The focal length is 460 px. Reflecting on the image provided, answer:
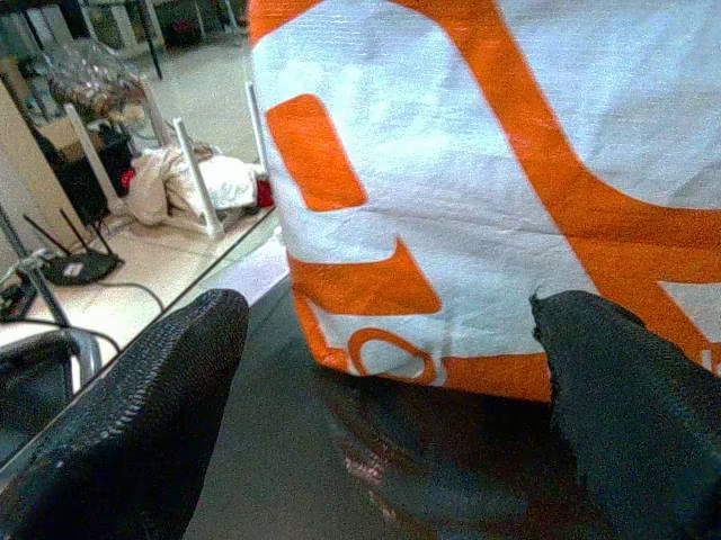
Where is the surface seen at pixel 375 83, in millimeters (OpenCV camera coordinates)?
(7, -77, 195)

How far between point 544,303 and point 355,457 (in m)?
0.20

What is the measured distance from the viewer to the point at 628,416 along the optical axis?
70 millimetres

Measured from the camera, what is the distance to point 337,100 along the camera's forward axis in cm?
21.0

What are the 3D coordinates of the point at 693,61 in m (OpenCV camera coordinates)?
(0.104, -0.064, 0.143)

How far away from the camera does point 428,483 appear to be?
0.25m

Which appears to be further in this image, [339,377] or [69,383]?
[69,383]

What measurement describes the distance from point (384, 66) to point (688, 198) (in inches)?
4.98

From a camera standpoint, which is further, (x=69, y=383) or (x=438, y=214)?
(x=69, y=383)

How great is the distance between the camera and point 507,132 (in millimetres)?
178

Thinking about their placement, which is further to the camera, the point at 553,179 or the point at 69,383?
the point at 69,383

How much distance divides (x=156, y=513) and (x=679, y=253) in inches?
7.88

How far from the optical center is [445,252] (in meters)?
0.22

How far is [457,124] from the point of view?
0.610ft

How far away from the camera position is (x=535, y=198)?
0.19m

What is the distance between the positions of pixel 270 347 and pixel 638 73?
0.916ft

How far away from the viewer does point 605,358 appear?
0.08 metres

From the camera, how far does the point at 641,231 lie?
0.594 feet

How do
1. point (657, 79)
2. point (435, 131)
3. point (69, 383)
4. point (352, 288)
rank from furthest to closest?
point (69, 383)
point (352, 288)
point (435, 131)
point (657, 79)

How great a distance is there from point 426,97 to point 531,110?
4.2 centimetres

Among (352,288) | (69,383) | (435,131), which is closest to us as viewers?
(435,131)

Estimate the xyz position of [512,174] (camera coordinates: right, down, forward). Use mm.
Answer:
(62, -37, 186)

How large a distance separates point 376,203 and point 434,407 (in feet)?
0.47
